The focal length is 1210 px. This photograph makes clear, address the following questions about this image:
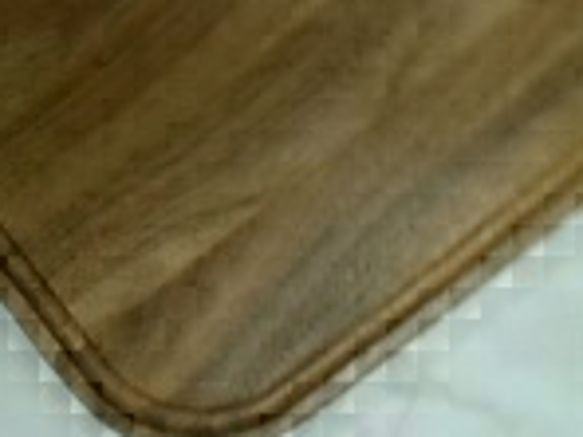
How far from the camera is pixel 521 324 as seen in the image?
429 mm

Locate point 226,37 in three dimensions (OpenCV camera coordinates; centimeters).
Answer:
(-2.2, -6.3, 41.6)

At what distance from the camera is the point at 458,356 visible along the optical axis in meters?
0.428

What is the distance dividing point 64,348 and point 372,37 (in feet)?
0.489

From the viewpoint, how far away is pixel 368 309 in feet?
1.366

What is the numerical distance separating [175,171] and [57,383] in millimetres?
85

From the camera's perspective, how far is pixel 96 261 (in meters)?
0.413

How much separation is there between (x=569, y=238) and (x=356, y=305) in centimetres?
7.8

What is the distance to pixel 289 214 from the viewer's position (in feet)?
1.363

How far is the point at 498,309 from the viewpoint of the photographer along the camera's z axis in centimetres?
42.8

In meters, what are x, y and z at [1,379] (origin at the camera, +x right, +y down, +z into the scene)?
(-0.100, 0.056, 0.422)

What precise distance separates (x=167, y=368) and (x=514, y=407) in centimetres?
11.9

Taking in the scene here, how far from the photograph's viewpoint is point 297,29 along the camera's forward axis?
0.417 meters

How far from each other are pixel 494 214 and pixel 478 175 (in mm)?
14

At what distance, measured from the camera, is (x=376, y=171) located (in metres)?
0.417

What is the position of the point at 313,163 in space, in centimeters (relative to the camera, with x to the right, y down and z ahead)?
(0.7, -1.9, 41.6)

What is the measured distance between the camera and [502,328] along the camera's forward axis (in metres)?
0.428

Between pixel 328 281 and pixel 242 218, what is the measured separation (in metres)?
0.036
